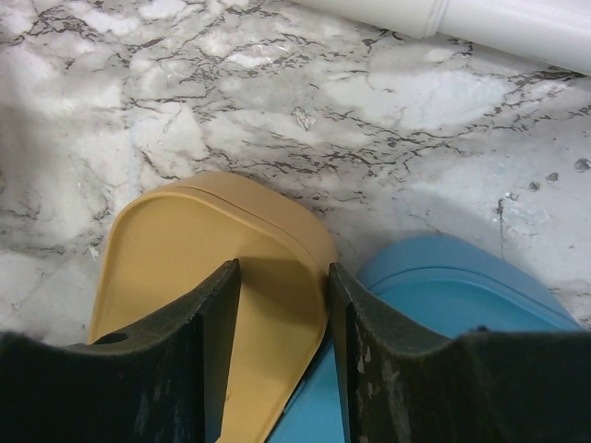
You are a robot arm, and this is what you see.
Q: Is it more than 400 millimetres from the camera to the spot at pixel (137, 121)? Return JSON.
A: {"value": false}
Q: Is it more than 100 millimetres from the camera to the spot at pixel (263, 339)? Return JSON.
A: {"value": true}
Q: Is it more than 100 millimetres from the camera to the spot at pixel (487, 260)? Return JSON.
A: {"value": true}
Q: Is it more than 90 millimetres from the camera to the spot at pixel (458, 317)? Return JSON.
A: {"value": true}
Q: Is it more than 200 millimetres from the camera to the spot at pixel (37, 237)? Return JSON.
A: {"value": true}
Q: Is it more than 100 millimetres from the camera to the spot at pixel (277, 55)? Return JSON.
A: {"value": true}
